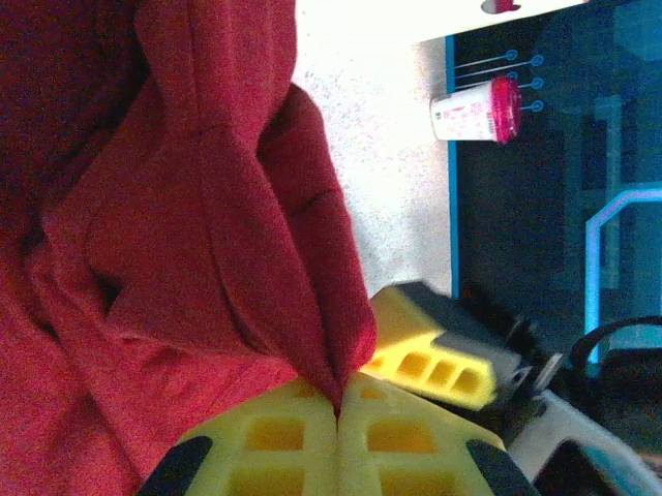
The camera's distance to the surface at 440,74 is greater than its distance to the surface at 387,97 by 15.4 cm.
Measured from the camera, the surface at 597,136 is 61.7 cm away.
The estimated depth of the surface at 451,323 from the camera is 15.3 cm.
